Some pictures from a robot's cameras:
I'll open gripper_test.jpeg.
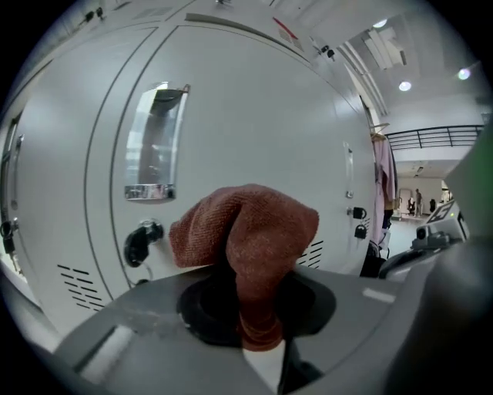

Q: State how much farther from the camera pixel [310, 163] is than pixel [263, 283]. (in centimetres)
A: about 7.5cm
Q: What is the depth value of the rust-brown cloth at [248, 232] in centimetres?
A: about 6.5cm
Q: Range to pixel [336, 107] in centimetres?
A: about 16.7cm
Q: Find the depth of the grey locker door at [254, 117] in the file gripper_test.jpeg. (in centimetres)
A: about 10.5cm
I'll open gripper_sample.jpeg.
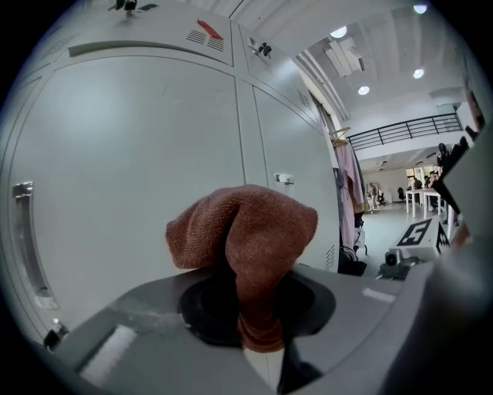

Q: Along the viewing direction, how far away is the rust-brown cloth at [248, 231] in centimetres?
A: about 6.8cm
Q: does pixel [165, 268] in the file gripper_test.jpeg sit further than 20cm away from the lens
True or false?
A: false
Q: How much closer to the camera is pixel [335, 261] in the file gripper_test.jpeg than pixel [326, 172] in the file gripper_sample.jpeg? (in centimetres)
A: 6.4cm
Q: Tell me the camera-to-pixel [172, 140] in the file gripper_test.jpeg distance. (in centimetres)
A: about 8.0cm
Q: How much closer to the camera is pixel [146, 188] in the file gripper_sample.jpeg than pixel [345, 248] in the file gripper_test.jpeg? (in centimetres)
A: 13.7cm
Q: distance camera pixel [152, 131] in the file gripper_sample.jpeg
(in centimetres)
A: about 6.8cm
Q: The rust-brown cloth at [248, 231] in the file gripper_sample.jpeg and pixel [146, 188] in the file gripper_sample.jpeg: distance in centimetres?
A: about 7.7cm
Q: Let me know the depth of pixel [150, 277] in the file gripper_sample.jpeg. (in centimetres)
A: about 6.2cm
